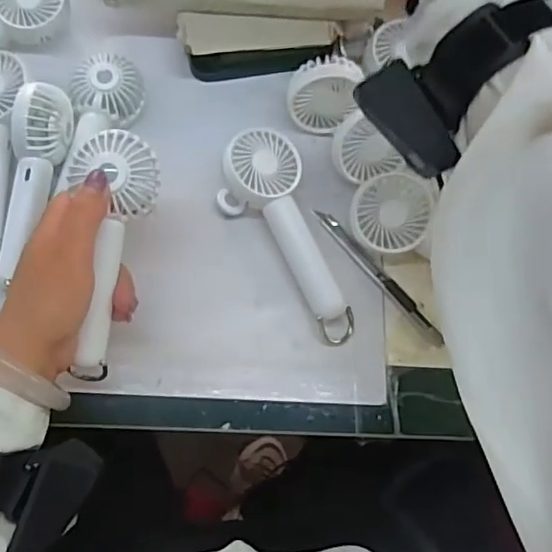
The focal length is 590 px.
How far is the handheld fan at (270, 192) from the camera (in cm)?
43.3
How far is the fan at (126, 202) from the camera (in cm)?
36.8
